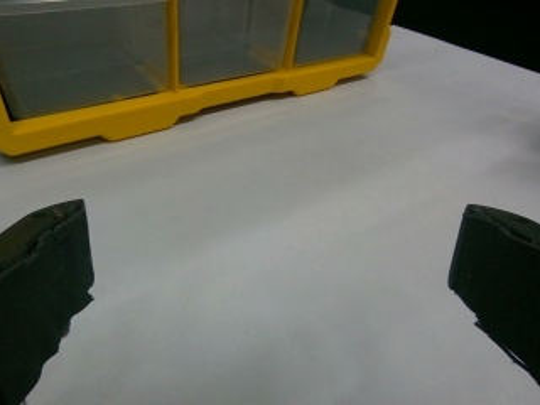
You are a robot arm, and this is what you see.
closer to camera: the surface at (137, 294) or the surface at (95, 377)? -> surface at (95, 377)
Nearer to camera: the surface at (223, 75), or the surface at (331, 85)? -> surface at (223, 75)
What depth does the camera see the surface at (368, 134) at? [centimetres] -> 33.3
